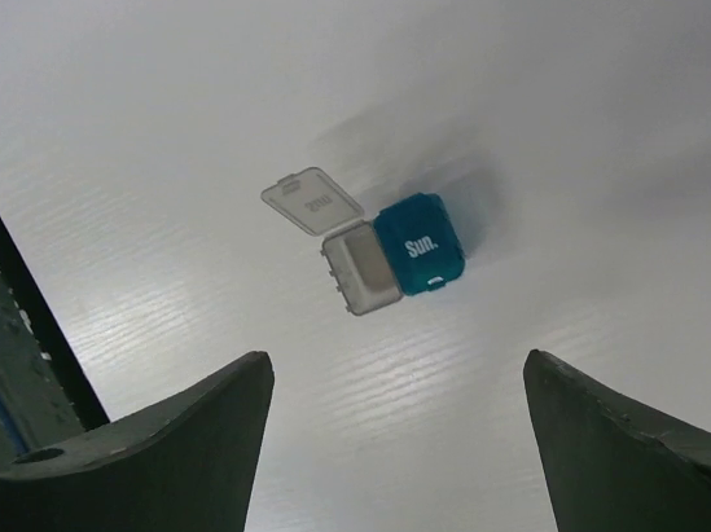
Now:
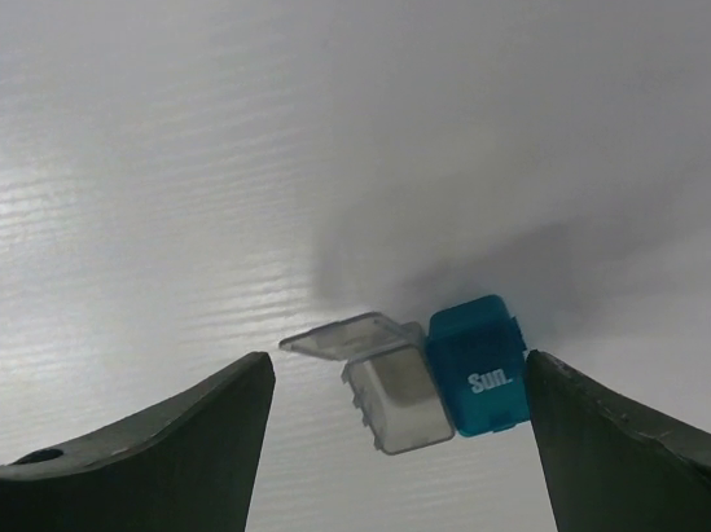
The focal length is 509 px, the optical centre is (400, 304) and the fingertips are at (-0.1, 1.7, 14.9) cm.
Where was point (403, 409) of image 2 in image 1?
[373, 292]
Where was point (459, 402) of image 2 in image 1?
[402, 269]
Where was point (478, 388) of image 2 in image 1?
[414, 253]
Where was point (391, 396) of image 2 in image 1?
[365, 281]
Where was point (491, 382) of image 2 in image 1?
[422, 248]
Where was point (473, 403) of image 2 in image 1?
[412, 267]
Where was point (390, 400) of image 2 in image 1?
[364, 284]
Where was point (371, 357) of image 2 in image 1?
[341, 236]
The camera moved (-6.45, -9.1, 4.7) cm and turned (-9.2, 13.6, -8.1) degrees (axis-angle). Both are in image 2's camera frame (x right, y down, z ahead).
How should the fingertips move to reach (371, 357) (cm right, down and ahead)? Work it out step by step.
In image 1: (341, 236)
Lens distortion: small
Without the rotation = (341, 236) rotated by (9.2, -13.6, 8.1) degrees = (226, 126)
Parallax in y = 126 - 357 = -231 px
Pixels from centre = 126 - 304 = -178 px
Depth = (focal length × move down - pixels from centre × move ahead) / parallax = (509 × (-9.1) - (-178) × 4.7) / (-231) = (-4631.9 - (-836.6)) / (-231) = -3795.3 / (-231) = 16.4 cm
Right of the camera = (x - centre x) × depth / focal length = (371 - 400) × 16.4 / 509 = -0.9 cm
Down from the camera = (y - centre y) × depth / focal length = (357 - 304) × 16.4 / 509 = 1.7 cm
Offset = (right, down, depth) - fingertips = (-0.9, 1.7, 16.4) - (-0.1, 1.7, 14.9) = (-0.8, 0.0, 1.5) cm
Would closing now pinch that exact spot? maybe
